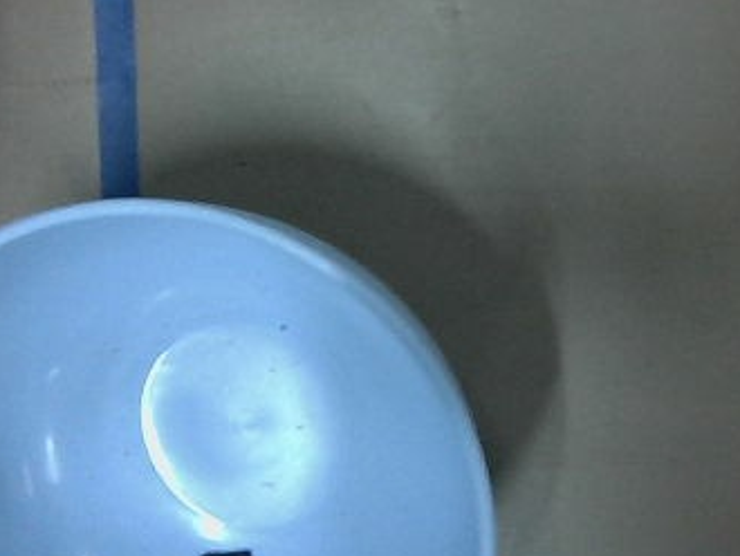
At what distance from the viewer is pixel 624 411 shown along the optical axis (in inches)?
9.42

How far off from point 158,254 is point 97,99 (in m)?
0.047

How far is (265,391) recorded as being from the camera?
9.94 inches

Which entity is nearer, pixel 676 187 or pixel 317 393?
pixel 676 187

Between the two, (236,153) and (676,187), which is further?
(236,153)

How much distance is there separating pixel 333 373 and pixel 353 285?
0.036 m

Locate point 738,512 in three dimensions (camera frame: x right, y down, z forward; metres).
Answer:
(0.085, 0.055, 0.239)

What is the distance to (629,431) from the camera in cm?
24.0

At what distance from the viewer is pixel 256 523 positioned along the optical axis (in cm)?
26.1

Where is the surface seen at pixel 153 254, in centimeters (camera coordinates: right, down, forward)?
(-4.6, -0.5, 22.9)

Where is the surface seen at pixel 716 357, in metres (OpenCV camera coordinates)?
(0.078, 0.018, 0.231)

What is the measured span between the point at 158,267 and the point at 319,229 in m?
0.038

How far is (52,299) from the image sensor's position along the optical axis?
0.752 feet

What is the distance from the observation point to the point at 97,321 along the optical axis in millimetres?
240

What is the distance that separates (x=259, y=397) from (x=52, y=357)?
4.7cm

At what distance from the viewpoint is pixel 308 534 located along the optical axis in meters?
0.256

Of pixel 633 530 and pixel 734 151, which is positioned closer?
pixel 734 151

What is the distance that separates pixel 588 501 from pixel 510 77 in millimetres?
102

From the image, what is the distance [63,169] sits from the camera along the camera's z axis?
0.257 metres

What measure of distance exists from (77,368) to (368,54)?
9.6 centimetres

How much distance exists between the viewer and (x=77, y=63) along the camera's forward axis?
0.819 feet
